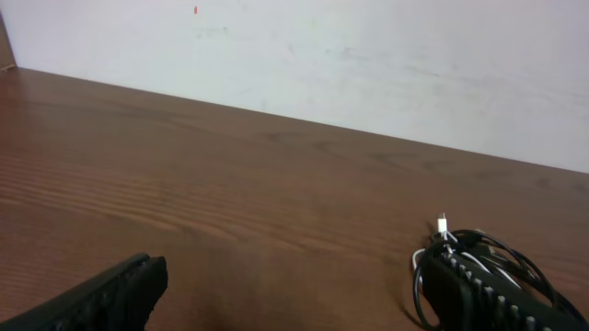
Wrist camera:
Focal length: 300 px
[request] The spot at (176,290) — depth?
[reply] 25.9cm
[request] Checking: how far is the spot at (98,175) from my camera right now?
[reply] 36.6cm
[request] Which is farther away in this picture, the spot at (340,300) or the spot at (223,176)?
[reply] the spot at (223,176)
[request] What distance separates the spot at (203,234) from the camera?
[reply] 31.7cm
[request] Need depth of the spot at (518,85) from the camera.
[reply] 56.7cm
[request] Estimate the distance between the camera and the spot at (530,176).
[reply] 59.6cm
